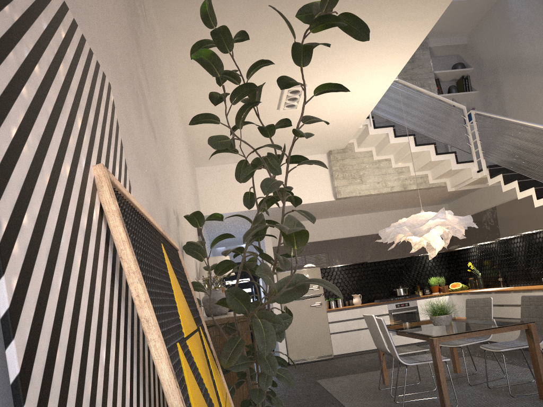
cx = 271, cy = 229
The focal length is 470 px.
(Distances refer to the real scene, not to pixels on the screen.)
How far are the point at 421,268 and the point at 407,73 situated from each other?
3.94m

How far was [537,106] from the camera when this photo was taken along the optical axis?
6.95m

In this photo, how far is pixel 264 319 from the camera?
226 cm

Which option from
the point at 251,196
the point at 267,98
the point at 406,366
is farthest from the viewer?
the point at 267,98

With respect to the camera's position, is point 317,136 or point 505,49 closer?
point 317,136

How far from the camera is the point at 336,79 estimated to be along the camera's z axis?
5.23 m

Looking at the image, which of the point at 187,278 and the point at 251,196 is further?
the point at 251,196

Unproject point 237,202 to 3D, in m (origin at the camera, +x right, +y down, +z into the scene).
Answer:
(-0.56, -0.45, 7.74)

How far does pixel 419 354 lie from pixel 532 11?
5517 millimetres

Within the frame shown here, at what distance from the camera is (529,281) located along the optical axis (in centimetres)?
759

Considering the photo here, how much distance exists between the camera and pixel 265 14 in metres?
3.85

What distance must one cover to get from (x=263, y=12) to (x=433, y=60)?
617 cm

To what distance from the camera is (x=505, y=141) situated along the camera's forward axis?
628 cm

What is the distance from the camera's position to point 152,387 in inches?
44.7

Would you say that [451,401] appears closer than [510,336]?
Yes

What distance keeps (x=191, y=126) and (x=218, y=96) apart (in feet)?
10.5

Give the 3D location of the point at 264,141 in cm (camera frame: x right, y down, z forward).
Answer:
(-11, -130, 696)

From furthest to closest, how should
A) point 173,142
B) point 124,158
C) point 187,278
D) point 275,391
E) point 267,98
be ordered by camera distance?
point 275,391
point 267,98
point 173,142
point 187,278
point 124,158

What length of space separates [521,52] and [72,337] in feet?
26.8

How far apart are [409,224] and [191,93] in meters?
2.73

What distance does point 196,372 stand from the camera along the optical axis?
4.78ft

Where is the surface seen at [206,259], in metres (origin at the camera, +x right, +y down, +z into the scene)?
(-0.67, 0.31, 4.78)

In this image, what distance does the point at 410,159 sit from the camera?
7640 millimetres
